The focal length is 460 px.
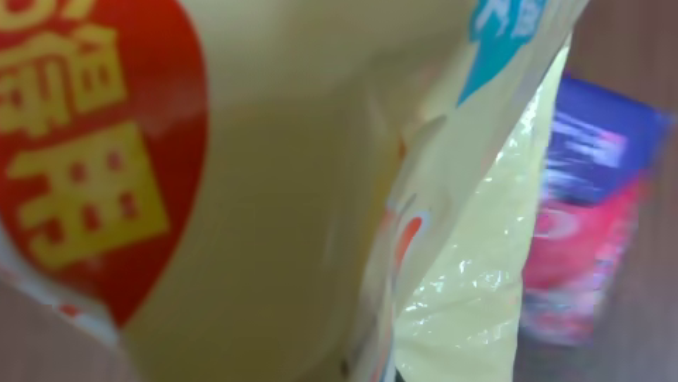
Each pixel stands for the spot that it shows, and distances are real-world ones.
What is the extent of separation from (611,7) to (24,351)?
0.406 metres

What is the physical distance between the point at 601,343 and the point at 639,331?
21 millimetres

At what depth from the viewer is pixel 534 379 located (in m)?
0.245

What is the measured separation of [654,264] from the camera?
0.252 metres

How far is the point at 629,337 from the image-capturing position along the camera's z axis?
0.246 meters

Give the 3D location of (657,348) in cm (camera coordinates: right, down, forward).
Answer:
(16.7, 8.3, 24.5)

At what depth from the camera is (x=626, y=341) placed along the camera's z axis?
24.6cm

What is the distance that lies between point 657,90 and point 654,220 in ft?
0.245

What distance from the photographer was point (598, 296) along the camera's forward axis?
24.4 cm

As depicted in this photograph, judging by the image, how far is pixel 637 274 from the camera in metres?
0.251

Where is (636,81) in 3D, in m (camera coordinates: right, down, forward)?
(0.170, -0.063, 0.269)

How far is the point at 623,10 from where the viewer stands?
276mm

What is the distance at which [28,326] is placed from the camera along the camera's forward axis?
26.6 cm

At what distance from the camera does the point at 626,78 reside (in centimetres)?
26.9

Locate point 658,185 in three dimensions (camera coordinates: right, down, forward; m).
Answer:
(0.177, -0.003, 0.259)
